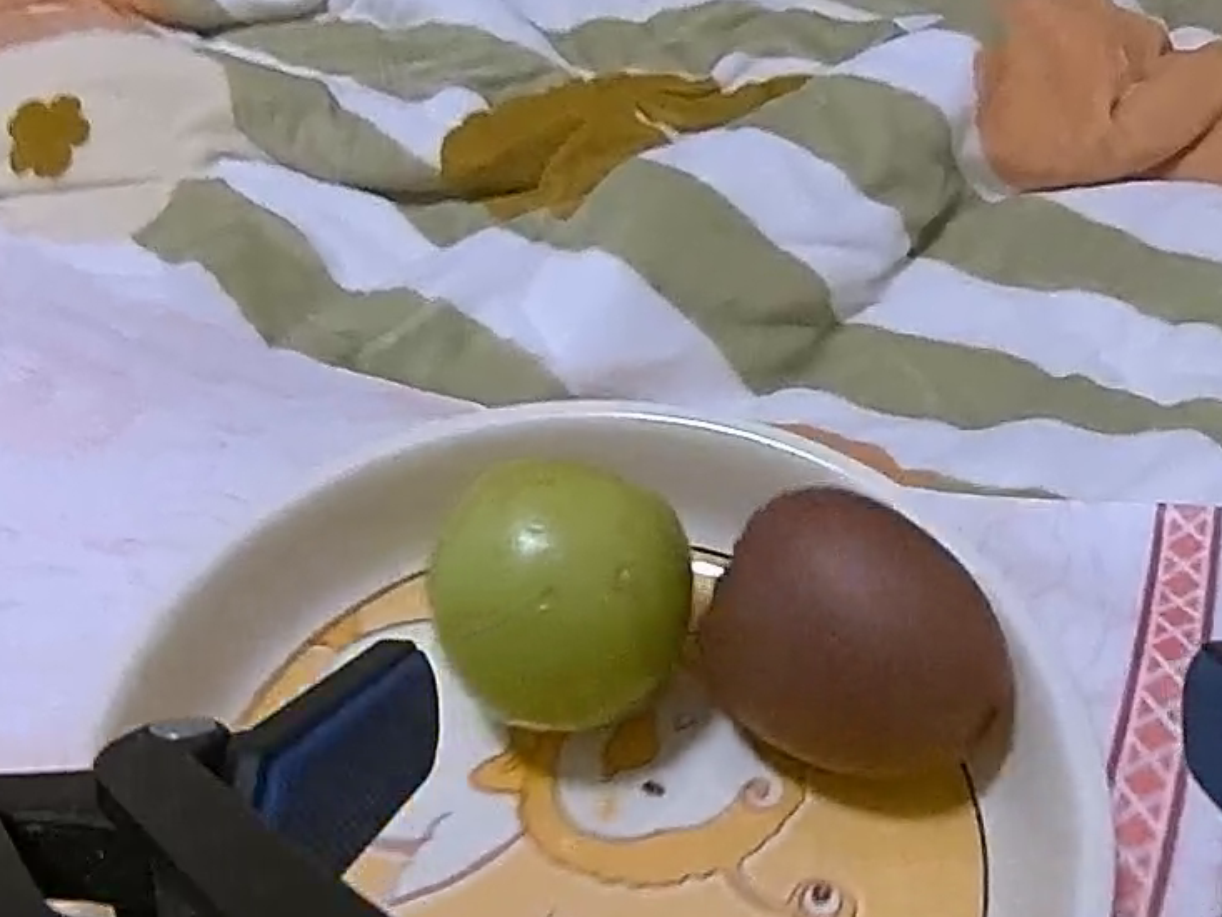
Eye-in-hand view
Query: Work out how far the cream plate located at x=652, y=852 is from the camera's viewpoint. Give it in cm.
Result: Approx. 23.3 centimeters
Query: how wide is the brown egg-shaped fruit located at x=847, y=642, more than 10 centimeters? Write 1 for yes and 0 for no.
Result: 0
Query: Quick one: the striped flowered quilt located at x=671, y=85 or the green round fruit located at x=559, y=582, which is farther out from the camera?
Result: The striped flowered quilt
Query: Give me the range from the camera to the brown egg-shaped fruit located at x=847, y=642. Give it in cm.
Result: Approx. 22.9 centimeters
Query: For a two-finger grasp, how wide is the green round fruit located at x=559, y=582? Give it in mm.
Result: Approx. 52 millimeters
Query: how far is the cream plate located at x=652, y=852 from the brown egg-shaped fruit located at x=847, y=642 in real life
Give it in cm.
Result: Approx. 5.9 centimeters
